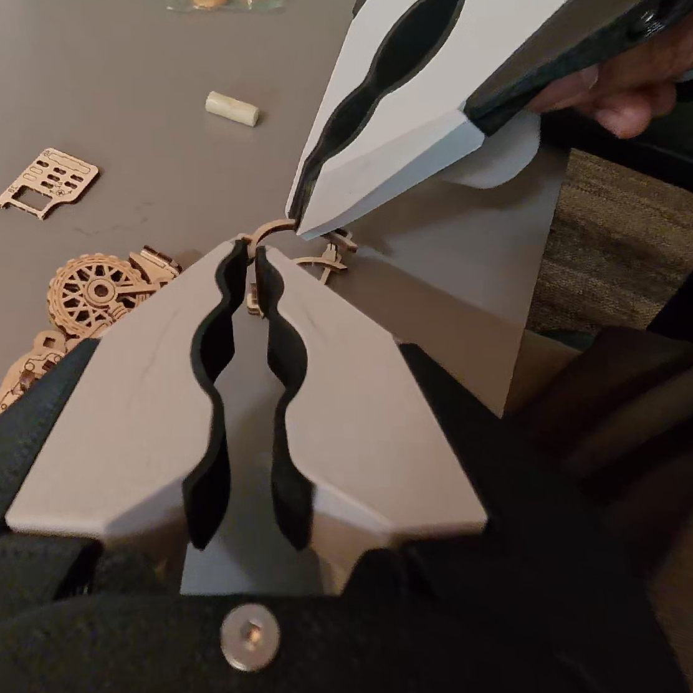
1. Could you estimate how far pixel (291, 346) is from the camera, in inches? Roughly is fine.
4 in.
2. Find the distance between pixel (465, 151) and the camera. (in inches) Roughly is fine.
5 in.
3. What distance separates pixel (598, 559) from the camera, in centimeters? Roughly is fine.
7 cm.
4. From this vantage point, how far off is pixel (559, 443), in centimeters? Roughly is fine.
23 cm.
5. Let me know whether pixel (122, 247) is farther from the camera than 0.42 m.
Nope.
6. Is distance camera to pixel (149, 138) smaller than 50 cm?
Yep.
